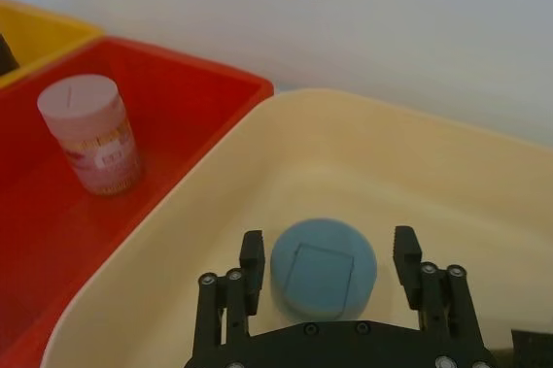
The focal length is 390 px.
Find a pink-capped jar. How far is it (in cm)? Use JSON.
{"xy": [81, 107], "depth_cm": 25.1}
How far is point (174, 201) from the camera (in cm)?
21.0
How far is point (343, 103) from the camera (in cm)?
29.4
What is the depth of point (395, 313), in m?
0.248
